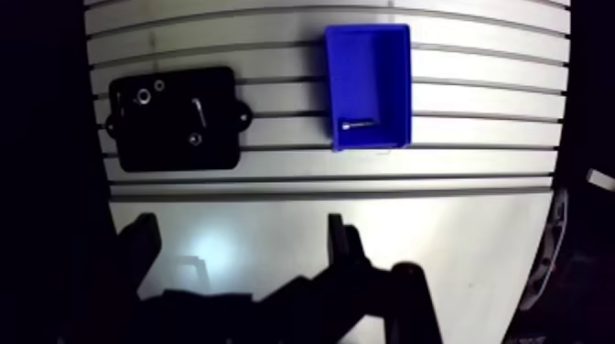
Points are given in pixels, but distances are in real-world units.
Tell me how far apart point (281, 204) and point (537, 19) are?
0.513 metres

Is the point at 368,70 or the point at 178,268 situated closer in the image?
the point at 368,70

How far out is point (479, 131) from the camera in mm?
498

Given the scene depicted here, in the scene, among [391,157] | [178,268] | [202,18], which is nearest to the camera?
[202,18]

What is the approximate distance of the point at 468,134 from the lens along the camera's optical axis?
1.644 feet

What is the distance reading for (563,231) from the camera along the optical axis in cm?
53.9

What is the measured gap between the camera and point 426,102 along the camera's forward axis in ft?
1.591

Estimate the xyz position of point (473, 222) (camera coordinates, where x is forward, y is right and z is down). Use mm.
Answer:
(546, 289, 70)

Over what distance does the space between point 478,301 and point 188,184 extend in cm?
59.1

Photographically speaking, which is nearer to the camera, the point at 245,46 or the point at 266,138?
the point at 245,46

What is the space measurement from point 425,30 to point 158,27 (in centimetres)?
38.4

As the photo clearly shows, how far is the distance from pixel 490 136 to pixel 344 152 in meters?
0.240

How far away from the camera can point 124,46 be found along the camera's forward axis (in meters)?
0.454

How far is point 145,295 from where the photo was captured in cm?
62.1

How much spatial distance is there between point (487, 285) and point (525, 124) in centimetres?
31.8

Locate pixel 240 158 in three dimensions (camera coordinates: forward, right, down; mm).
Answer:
(522, -96, -34)

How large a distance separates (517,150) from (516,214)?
116 mm

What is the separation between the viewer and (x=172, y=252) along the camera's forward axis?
57.4cm

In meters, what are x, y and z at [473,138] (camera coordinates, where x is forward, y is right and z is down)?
(0.503, 0.267, -0.068)

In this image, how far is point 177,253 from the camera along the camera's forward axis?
0.575 metres

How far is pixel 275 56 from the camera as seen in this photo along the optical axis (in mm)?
465

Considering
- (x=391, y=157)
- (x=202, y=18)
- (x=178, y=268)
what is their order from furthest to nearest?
(x=178, y=268) > (x=391, y=157) > (x=202, y=18)

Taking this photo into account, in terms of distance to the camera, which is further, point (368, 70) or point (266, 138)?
point (266, 138)
